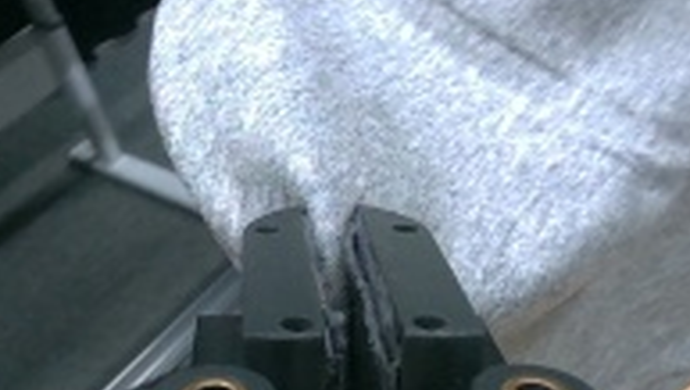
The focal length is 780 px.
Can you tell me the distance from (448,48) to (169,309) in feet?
4.575

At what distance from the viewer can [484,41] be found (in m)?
0.172

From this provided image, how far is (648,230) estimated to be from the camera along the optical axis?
177mm

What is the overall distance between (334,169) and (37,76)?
5.741ft

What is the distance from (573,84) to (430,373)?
105 millimetres

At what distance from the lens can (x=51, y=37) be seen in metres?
1.684

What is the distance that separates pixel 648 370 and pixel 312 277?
0.143 metres

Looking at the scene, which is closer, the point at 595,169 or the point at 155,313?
the point at 595,169

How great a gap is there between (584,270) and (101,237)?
1.661m

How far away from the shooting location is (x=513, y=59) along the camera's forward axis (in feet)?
0.562

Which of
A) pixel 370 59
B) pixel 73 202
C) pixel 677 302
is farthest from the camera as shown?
pixel 73 202

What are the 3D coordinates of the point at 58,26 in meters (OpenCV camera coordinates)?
(-0.626, -0.364, 1.692)

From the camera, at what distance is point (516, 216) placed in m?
0.149

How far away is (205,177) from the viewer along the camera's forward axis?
145 mm

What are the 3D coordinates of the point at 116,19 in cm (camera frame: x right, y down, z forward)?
(-68.8, -51.9, 233.7)

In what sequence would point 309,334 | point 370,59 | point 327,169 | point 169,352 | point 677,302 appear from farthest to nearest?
point 169,352
point 677,302
point 370,59
point 327,169
point 309,334

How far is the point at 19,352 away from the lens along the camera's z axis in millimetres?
1466

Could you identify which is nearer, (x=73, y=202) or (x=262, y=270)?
(x=262, y=270)

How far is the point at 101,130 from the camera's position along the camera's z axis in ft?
6.012

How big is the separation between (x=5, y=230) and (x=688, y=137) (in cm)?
183.9

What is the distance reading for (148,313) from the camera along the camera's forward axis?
1494mm

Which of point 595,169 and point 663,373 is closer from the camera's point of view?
point 595,169

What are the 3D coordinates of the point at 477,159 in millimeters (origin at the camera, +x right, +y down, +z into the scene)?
(25, -6, 154)
